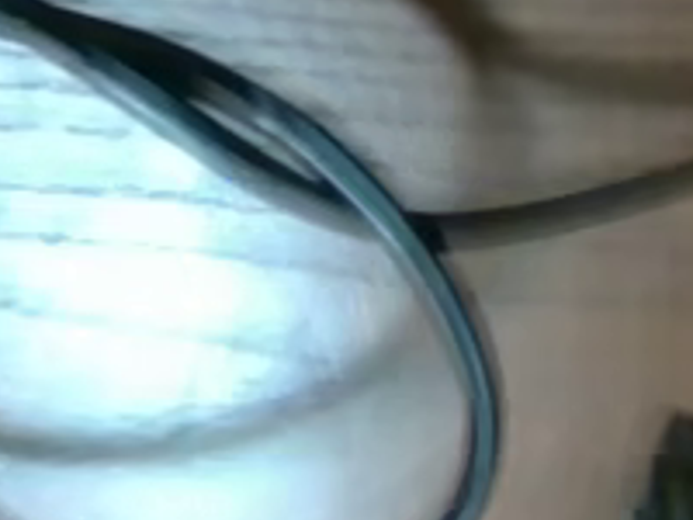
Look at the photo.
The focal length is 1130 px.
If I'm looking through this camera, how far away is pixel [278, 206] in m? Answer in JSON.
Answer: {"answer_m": 0.162}
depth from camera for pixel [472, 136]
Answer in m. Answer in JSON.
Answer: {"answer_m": 0.158}
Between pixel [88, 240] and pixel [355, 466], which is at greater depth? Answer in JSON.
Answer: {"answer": "pixel [355, 466]"}
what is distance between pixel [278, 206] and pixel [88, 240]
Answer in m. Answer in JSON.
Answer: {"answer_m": 0.029}
